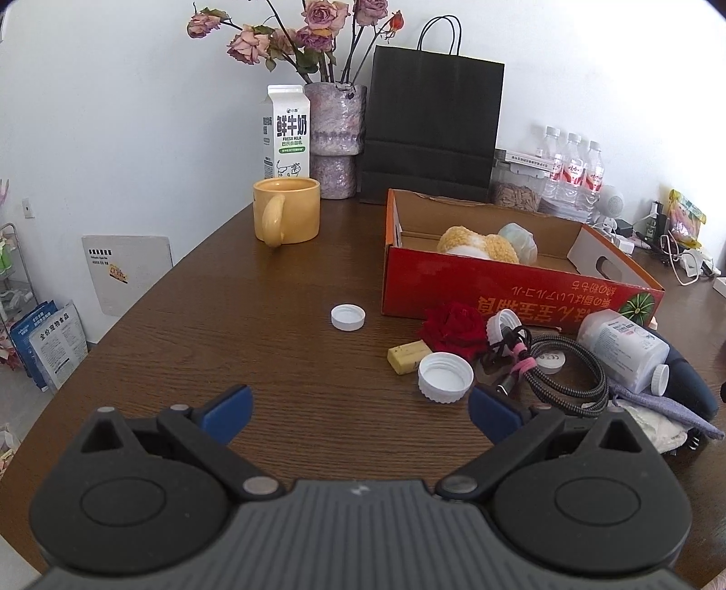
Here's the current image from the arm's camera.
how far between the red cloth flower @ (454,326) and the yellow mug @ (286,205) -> 27.2 cm
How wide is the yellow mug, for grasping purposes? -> 9.0 cm
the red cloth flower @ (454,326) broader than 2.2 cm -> Yes
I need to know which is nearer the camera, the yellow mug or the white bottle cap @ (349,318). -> The white bottle cap
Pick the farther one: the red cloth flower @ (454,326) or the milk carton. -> The milk carton
